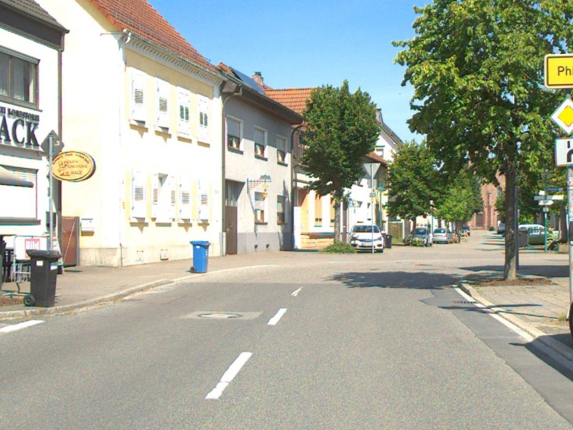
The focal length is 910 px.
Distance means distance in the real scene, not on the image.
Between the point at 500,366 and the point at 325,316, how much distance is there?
230 inches

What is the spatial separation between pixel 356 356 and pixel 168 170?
23663 millimetres

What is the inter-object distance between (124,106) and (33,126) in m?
6.15

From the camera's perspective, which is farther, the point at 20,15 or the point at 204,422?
the point at 20,15

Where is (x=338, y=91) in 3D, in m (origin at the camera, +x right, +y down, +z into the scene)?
(2.66, -6.03, 46.49)

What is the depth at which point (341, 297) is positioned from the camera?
63.1 feet

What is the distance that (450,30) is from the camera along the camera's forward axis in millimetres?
22662

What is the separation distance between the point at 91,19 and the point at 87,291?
1260 centimetres

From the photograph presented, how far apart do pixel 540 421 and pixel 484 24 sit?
1413 cm

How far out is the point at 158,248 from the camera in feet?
106

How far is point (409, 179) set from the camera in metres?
74.1

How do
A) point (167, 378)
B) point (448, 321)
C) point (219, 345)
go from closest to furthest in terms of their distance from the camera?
point (167, 378), point (219, 345), point (448, 321)

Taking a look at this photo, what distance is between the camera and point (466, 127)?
19929 mm

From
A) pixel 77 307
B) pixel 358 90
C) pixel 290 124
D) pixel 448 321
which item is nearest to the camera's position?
pixel 448 321

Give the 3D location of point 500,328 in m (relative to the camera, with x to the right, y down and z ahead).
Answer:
(3.23, 1.64, 13.50)

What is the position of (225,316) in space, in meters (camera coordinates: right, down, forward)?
(-1.04, 1.66, 15.61)

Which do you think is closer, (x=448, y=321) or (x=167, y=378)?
(x=167, y=378)

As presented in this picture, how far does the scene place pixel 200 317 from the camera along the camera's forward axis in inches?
610

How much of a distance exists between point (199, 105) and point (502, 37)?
61.1 ft

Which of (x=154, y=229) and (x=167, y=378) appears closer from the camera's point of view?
(x=167, y=378)

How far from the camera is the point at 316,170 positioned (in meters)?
45.4

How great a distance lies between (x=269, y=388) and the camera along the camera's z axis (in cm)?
865

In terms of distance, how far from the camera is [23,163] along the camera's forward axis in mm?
23965
